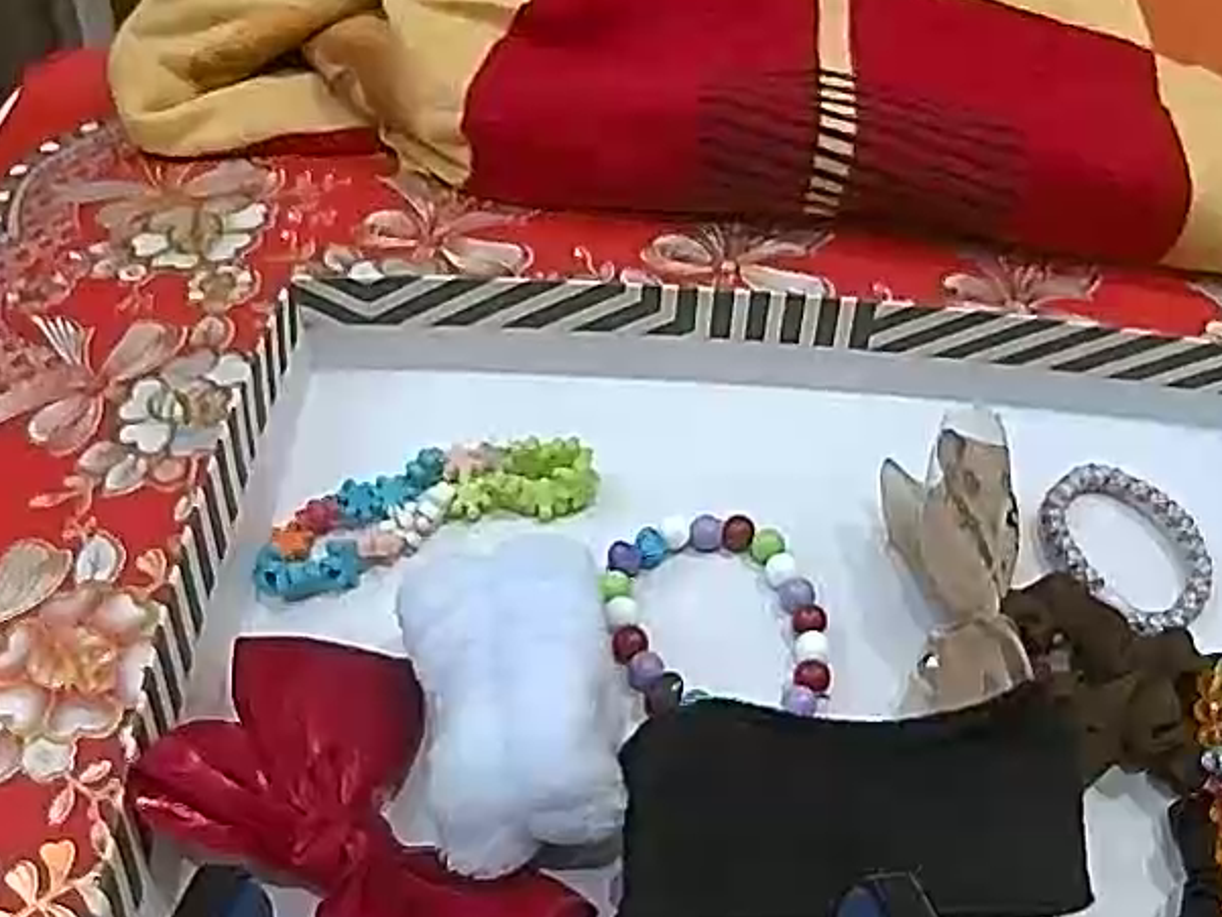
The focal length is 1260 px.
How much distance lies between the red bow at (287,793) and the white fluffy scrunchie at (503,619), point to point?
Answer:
about 6.2 centimeters
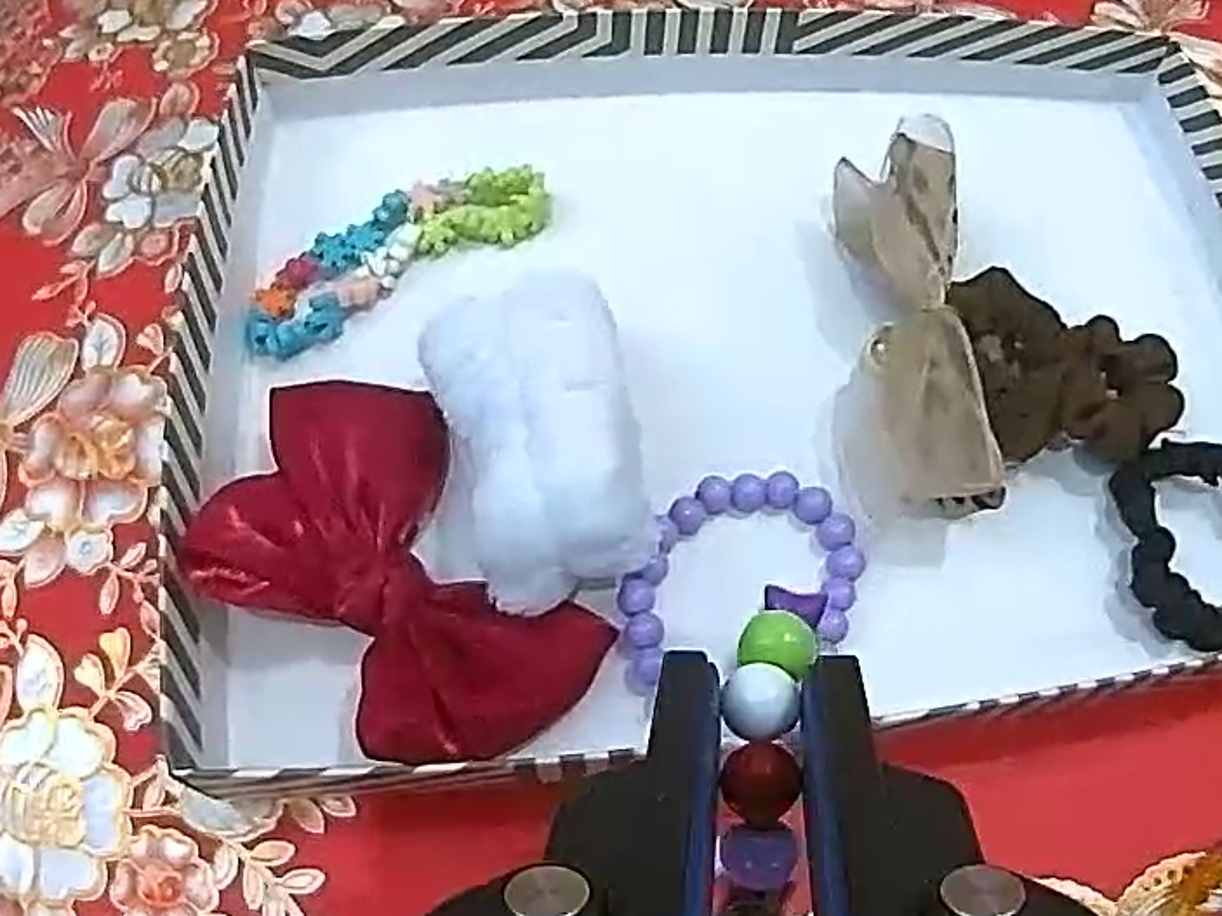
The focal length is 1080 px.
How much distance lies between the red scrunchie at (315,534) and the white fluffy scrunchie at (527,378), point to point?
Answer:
about 6.3 centimeters
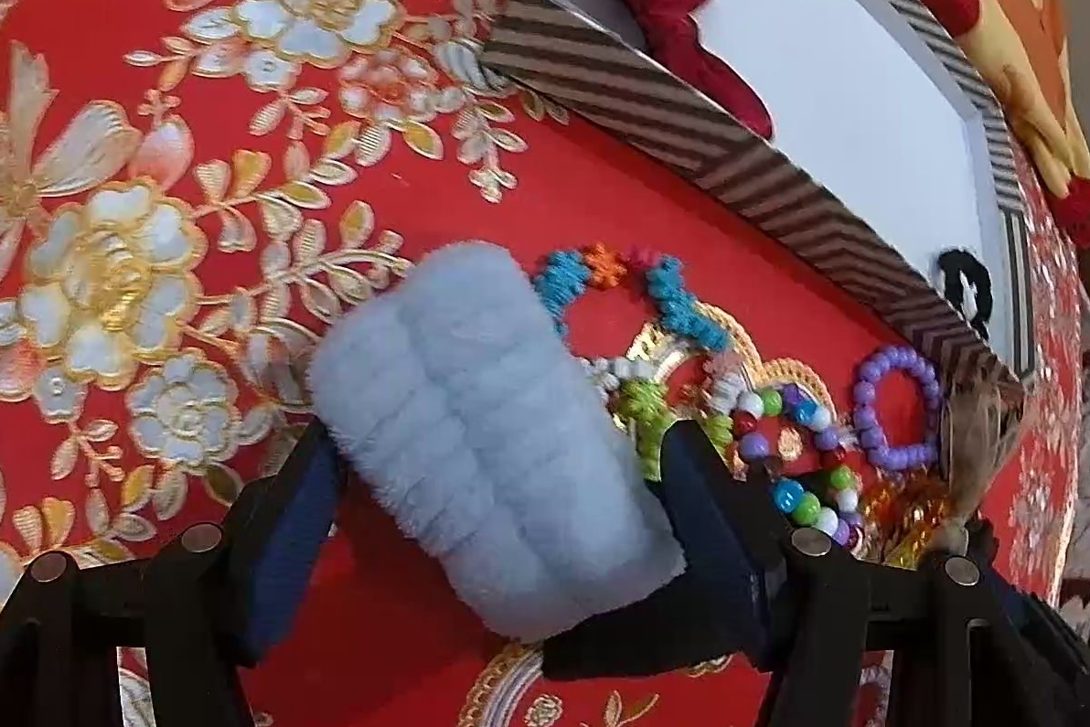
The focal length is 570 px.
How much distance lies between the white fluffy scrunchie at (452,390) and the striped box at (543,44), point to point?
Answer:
about 9.8 centimeters
